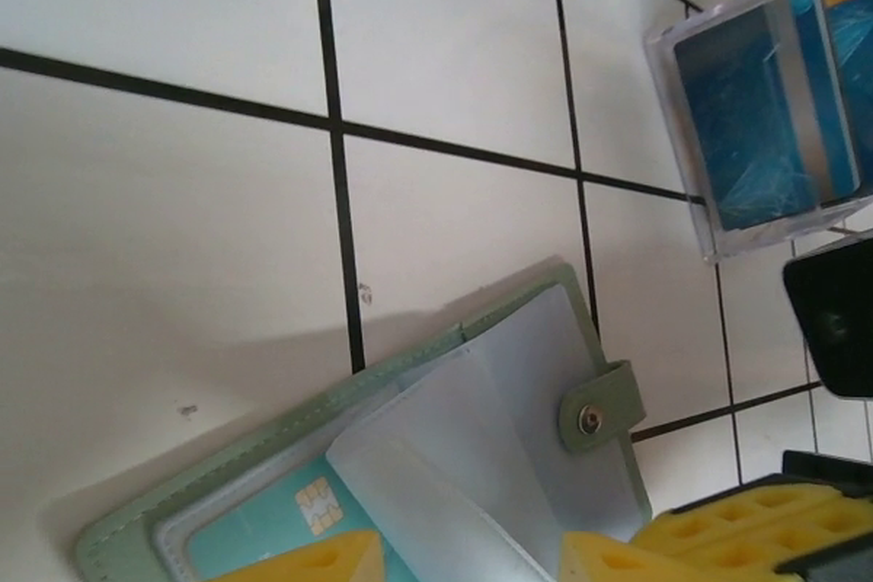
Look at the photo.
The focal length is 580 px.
- If this image were projected onto a see-through screen, is the credit cards at (786, 118) on the left or right for viewers on the projector's side?
- Right
- In an upside-down mirrored copy of this picture, flipped only top to bottom, which half holds the credit cards at (786, 118): right or left?
- Right
